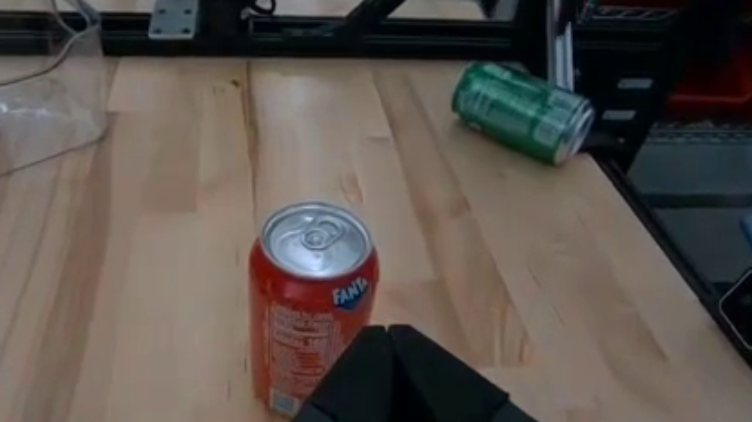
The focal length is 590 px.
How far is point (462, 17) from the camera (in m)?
0.790
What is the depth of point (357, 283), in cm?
26.3
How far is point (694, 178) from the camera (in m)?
2.100
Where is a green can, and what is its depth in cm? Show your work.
Position in the image: (533, 116)
Endpoints: (461, 81), (582, 138)
Size in the image = √((582 − 461)² + (138 − 81)²) = 134 px
True size ≈ 12.7 cm
Depth = focal length × true size / size in the image = 590 × 12.7 / 134 = 55.9 cm
